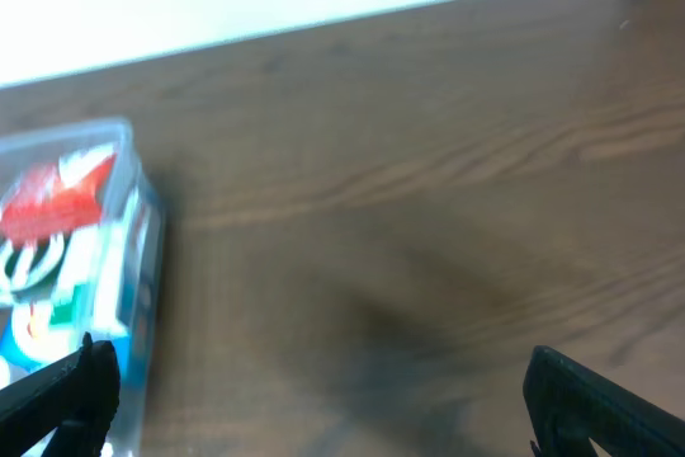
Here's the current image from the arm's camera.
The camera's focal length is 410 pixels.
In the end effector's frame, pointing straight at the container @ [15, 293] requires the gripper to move down.
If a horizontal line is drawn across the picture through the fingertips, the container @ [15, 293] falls above it.
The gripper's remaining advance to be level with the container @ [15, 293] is 18.3 cm.
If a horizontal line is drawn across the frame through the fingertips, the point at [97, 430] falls below it.
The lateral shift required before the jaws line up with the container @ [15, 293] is 22.9 cm to the left.
